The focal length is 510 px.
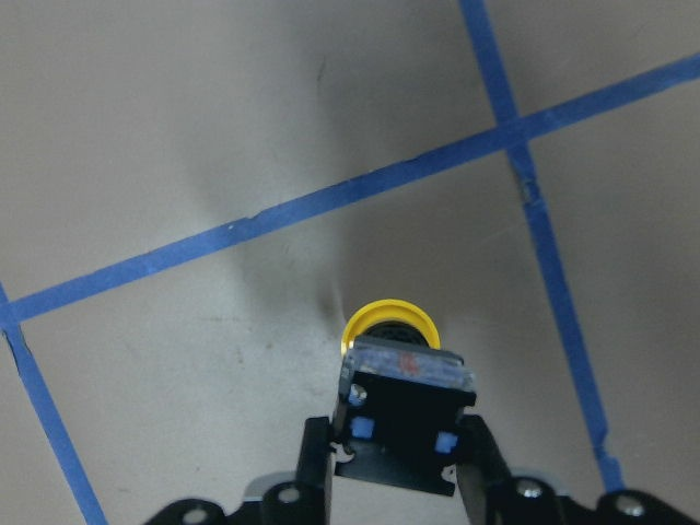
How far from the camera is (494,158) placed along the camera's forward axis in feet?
0.72

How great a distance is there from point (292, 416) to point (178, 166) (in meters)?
0.12

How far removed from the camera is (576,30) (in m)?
0.21

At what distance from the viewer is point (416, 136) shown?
0.720 ft

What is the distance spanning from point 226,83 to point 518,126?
0.415 ft

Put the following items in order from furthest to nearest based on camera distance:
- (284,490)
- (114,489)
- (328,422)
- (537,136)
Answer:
(114,489) > (537,136) > (328,422) > (284,490)

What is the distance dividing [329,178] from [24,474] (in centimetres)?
19.9

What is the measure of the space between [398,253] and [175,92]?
4.68 inches

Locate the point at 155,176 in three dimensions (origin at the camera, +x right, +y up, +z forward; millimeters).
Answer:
(-87, 39, 223)

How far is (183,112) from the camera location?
0.720ft

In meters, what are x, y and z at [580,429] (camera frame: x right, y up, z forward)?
(0.105, -0.076, 0.234)

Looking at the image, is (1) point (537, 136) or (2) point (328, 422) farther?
(1) point (537, 136)

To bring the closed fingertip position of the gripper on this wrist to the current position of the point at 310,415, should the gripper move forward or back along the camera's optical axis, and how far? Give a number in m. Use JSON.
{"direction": "forward", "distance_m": 0.074}

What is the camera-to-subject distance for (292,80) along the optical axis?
21.7 centimetres

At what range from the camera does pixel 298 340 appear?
0.754 ft

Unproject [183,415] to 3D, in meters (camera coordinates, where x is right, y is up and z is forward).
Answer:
(-0.079, -0.070, 0.235)

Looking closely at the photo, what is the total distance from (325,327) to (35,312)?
5.21 inches

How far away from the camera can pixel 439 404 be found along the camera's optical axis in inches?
5.38

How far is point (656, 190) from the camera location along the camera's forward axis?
22.0 centimetres

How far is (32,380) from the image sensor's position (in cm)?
23.3

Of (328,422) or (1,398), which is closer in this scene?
(328,422)

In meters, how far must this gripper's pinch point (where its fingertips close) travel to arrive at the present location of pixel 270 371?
0.09

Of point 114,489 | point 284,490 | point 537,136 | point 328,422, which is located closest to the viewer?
point 284,490

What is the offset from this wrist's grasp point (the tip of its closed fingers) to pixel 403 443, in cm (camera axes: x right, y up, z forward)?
(0.1, 0.9, -2.3)

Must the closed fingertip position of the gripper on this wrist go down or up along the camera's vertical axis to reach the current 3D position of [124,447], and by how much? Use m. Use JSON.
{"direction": "down", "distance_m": 0.029}

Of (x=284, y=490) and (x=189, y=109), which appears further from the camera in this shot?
(x=189, y=109)

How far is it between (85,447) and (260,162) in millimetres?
157
